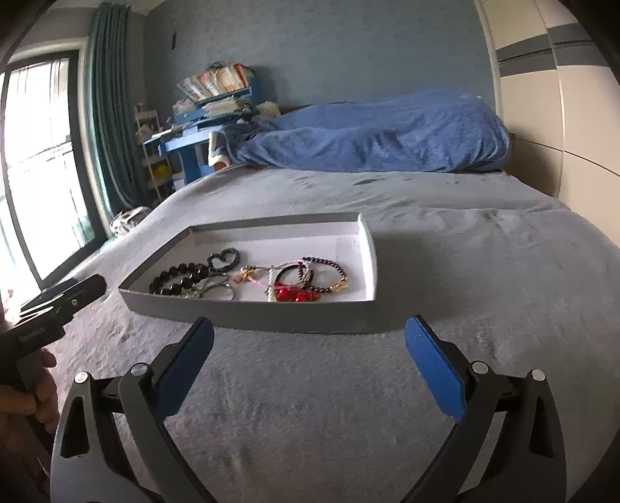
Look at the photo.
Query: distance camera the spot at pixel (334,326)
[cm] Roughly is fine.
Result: 19 cm
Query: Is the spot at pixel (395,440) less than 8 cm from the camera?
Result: No
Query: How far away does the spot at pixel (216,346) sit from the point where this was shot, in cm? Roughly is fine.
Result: 19 cm
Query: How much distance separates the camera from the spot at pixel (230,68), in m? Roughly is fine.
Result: 1.32 m
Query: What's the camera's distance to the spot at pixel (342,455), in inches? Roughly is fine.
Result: 4 in
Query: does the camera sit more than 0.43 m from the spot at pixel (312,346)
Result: No
